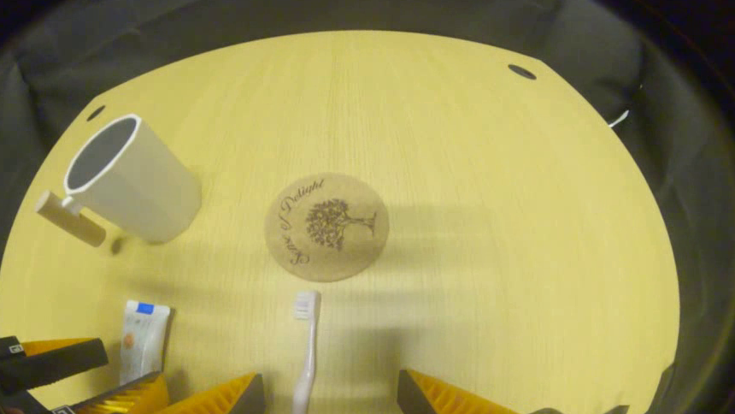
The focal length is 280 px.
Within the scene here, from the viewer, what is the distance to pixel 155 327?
0.472 ft

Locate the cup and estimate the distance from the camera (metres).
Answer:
(130, 180), 0.134 metres

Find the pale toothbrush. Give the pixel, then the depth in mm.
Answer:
(302,385), 144 mm

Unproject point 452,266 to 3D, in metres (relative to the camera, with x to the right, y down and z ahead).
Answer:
(0.066, 0.049, 0.198)

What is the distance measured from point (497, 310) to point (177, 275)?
26.6cm

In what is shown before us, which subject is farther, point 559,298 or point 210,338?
point 559,298

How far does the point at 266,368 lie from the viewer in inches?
5.95

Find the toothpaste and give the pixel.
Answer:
(144, 341)

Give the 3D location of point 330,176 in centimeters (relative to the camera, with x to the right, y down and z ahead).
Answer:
(-3.2, -3.1, 24.3)

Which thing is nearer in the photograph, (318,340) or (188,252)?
(318,340)

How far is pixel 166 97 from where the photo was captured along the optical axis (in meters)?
0.362

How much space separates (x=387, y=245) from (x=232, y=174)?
16.8 cm

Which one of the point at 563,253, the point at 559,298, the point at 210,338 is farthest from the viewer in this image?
the point at 563,253

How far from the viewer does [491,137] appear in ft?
0.910

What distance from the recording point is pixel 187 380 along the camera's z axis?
13.7cm

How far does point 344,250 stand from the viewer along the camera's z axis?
0.202 meters

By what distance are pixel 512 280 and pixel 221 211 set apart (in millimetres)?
257

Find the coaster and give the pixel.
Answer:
(327, 227)

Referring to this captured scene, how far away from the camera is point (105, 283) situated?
176 millimetres

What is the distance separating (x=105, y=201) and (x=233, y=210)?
0.116 m

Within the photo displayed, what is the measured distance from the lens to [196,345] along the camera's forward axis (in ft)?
0.510
